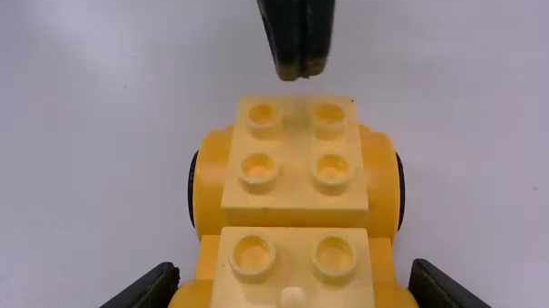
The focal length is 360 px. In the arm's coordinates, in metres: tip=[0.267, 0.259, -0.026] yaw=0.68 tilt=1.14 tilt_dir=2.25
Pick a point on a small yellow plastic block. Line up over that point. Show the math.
Small yellow plastic block: pixel (292, 302)
Where the gripper would land: (294, 281)
Gap right in the picture ≈ -0.001 m
Gap up in the picture ≈ -0.012 m
Picture right, in the arm's axes = (cos(yaw), sin(yaw)) = (cos(0.68), sin(0.68)) = (0.778, 0.629)
Picture up, in the arm's axes = (-sin(yaw), cos(yaw)) = (-0.629, 0.778)
Move = gap right × picture right + gap up × picture up = -0.001 × (0.778, 0.629) + (-0.012) × (-0.629, 0.778) = (0.007, -0.010) m
Goal = tip + move = (0.267, 0.259) + (0.007, -0.010) = (0.274, 0.249) m
Distance to move = √(0.007² + (-0.010)²) = 0.012 m
Lined up already (within 0.02 m)? 0.012 < 0.02, so yes
